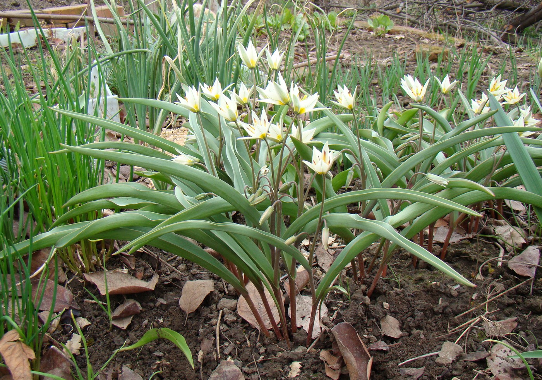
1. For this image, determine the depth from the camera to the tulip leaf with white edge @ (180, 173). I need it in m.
roughly 0.430 m
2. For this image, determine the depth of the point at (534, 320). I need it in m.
roughly 0.499 m
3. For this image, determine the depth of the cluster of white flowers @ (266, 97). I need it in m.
roughly 0.443 m
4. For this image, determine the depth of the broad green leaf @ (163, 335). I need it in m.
roughly 0.470 m
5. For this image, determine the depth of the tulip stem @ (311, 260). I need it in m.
roughly 0.435 m
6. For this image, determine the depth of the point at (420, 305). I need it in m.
roughly 0.526 m
